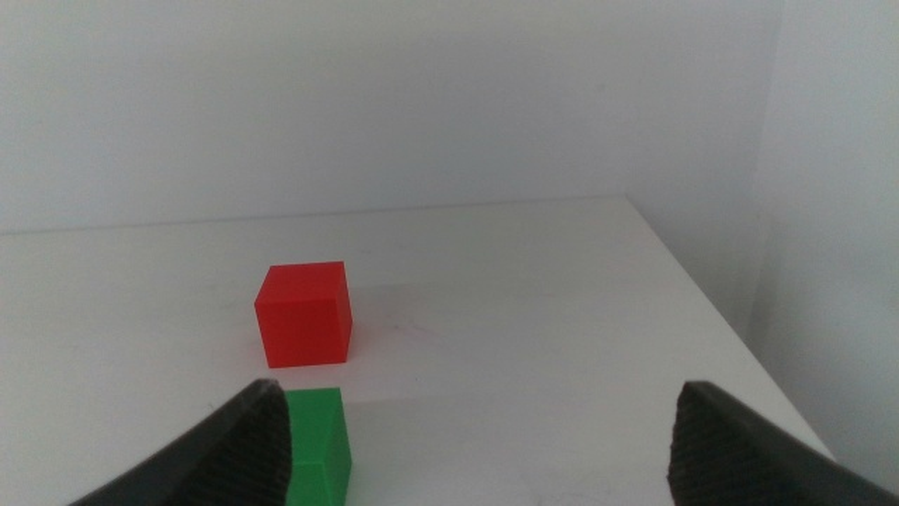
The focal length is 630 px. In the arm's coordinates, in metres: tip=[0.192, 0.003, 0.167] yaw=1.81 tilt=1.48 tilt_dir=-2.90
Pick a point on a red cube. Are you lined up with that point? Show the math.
Red cube: pixel (304, 316)
Spot straight below the gripper: below the picture
Gap right in the picture ≈ -0.105 m
Gap up in the picture ≈ 0.255 m
Picture right, in the arm's axes = (cos(yaw), sin(yaw)) = (cos(1.81), sin(1.81)) = (-0.237, 0.972)
Picture up, in the arm's axes = (-sin(yaw), cos(yaw)) = (-0.972, -0.237)
Move = gap right · picture right + gap up · picture up = -0.105 · (-0.237, 0.972) + 0.255 · (-0.972, -0.237) = (-0.223, -0.162) m
Target = tip + move = (0.192, 0.003) + (-0.223, -0.162) = (-0.031, -0.159) m
Length of the move = √((-0.223)² + (-0.162)²) = 0.276 m
Lined up (within 0.02 m)? 0.276 ≥ 0.02, so no
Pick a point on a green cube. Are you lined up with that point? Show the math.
Green cube: pixel (323, 461)
Spot straight below the gripper: below the picture
Gap right in the picture ≈ -0.065 m
Gap up in the picture ≈ 0.120 m
Picture right, in the arm's axes = (cos(yaw), sin(yaw)) = (cos(1.81), sin(1.81)) = (-0.237, 0.972)
Picture up, in the arm's axes = (-sin(yaw), cos(yaw)) = (-0.972, -0.237)
Move = gap right · picture right + gap up · picture up = -0.065 · (-0.237, 0.972) + 0.120 · (-0.972, -0.237) = (-0.101, -0.092) m
Target = tip + move = (0.192, 0.003) + (-0.101, -0.092) = (0.091, -0.089) m
Length of the move = √((-0.101)² + (-0.092)²) = 0.137 m
Lined up (within 0.02 m)? 0.137 ≥ 0.02, so no
